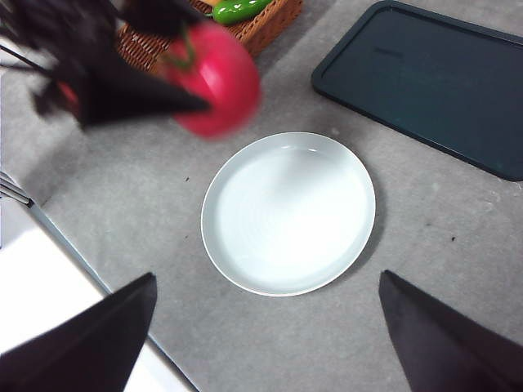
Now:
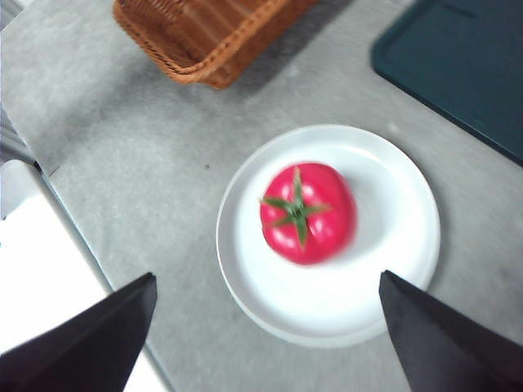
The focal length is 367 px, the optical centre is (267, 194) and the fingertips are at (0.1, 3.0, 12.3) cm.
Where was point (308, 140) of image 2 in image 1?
[269, 146]
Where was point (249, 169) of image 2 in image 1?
[224, 174]
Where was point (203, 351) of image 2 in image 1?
[198, 326]
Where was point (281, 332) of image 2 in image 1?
[264, 297]
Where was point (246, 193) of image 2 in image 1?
[223, 194]
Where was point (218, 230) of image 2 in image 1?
[202, 225]
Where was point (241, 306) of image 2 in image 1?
[228, 281]
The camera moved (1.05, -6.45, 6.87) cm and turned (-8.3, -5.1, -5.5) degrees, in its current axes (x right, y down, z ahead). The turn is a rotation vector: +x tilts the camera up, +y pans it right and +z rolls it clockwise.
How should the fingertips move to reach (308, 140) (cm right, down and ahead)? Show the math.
In image 1: (269, 146)
Lens distortion: small
Corrected for the turn = (269, 146) rotated by (8.3, 5.1, 5.5) degrees = (310, 92)
Disparity in y = 92 - 140 = -48 px
Pixels from centre = 92 - 194 = -102 px
Depth = (focal length * move down - pixels from centre * move ahead) / disparity = (367 * (-6.45) - (-102) * 6.87) / (-48) = (-2367.15 - (-700.74)) / (-48) = -1666.41 / (-48) = 34.7 cm
Right of the camera = (x - centre x) * depth / focal length = (308 - 267) * 34.7 / 367 = 3.9 cm
Down from the camera = (y - centre y) * depth / focal length = (140 - 194) * 34.7 / 367 = -5.1 cm
Offset = (right, down, depth) - fingertips = (3.9, -5.1, 34.7) - (0.1, 3.0, 12.3) = (3.8, -8.1, 22.4) cm
Between the fingers? no
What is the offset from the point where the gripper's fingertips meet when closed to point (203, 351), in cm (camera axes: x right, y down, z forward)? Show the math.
In image 1: (198, 326)
Lens distortion: small
Corrected for the turn = (198, 326) rotated by (8.3, 5.1, 5.5) degrees = (224, 262)
Disparity in y = 262 - 351 = -89 px
Pixels from centre = 262 - 194 = 68 px
Depth = (focal length * move down - pixels from centre * move ahead) / disparity = (367 * (-6.45) - 68 * 6.87) / (-89) = (-2367.15 - 467.16) / (-89) = -2834.31 / (-89) = 31.8 cm
Right of the camera ≈ -5.5 cm
Down from the camera ≈ 13.5 cm
Offset = (right, down, depth) - fingertips = (-5.5, 13.5, 31.8) - (0.1, 3.0, 12.3) = (-5.6, 10.5, 19.5) cm
Between the fingers? no
